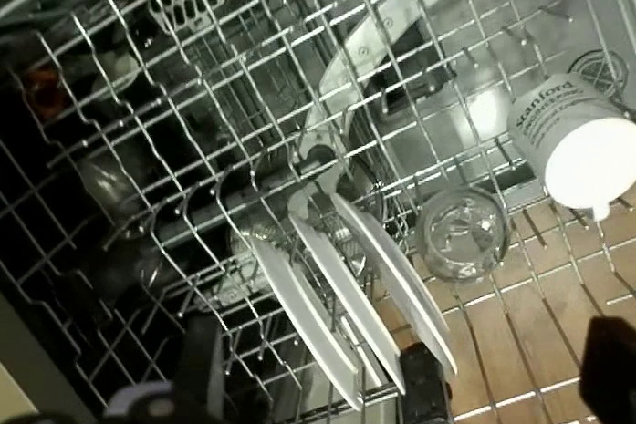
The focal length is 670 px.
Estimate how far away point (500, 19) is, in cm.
60.4
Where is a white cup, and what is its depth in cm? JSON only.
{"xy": [592, 154], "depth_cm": 52.7}
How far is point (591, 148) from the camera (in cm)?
52.5
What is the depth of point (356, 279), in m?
0.591
